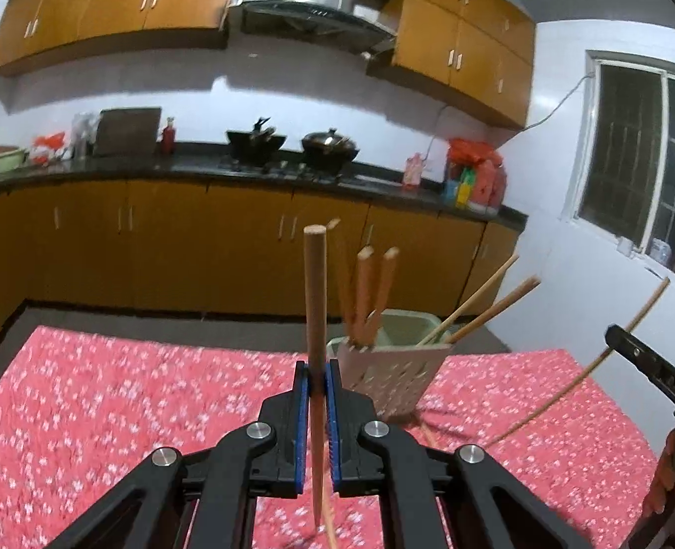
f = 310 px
[INFO] estimated depth of the surface at (x=504, y=283): 1.98 m
[INFO] extra camera distance the surface at (x=571, y=233) compared to the surface at (x=167, y=479): 1.42 m
[INFO] camera-to-surface at (x=306, y=169) distance: 1.55 m
[INFO] the surface at (x=383, y=203) camera distance: 1.48 m
[INFO] the surface at (x=549, y=234) camera range: 1.63 m
[INFO] estimated depth of the surface at (x=294, y=57): 1.52 m
